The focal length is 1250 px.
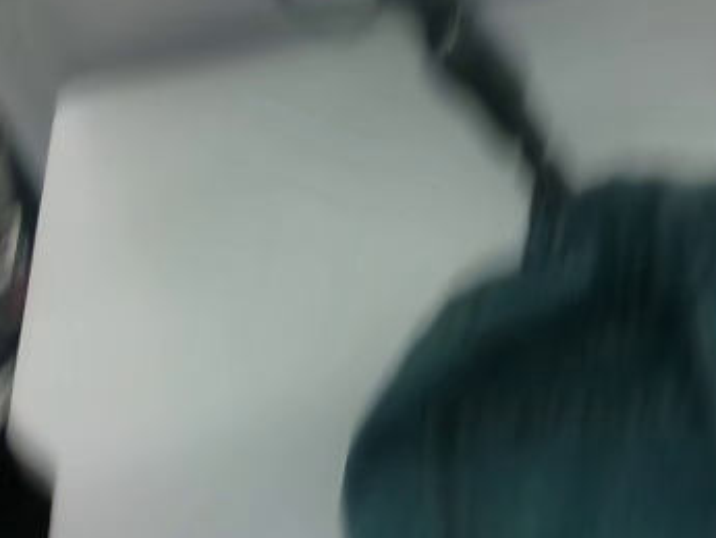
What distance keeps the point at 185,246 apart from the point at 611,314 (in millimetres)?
239

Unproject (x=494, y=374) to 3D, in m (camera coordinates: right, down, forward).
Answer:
(0.056, 0.043, 0.506)

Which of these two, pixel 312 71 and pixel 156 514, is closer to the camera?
pixel 156 514

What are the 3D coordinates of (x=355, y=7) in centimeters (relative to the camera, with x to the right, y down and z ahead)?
(-0.1, -18.6, 90.4)

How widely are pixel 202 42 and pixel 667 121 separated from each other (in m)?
0.376

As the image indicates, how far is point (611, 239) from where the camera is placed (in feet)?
1.802

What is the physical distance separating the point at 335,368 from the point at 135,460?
9.2 centimetres

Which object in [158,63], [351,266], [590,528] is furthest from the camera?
[158,63]

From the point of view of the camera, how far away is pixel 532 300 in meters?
0.531

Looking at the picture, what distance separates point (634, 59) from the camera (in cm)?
74.8

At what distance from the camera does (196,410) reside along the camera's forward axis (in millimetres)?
533

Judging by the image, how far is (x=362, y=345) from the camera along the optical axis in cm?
54.9

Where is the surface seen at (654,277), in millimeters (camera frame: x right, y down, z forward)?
(126, 4, 531)

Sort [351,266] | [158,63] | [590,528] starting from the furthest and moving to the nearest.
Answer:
1. [158,63]
2. [351,266]
3. [590,528]

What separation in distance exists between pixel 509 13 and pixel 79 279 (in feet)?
1.185

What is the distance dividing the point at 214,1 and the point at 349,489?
515 millimetres

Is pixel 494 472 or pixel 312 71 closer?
pixel 494 472

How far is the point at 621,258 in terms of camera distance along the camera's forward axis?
541 millimetres

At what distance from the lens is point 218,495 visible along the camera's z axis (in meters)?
0.482

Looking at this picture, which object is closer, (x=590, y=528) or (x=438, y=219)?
(x=590, y=528)

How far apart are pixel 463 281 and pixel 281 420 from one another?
0.117 m

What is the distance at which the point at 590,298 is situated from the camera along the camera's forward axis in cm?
52.9

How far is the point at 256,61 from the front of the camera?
86.3 cm
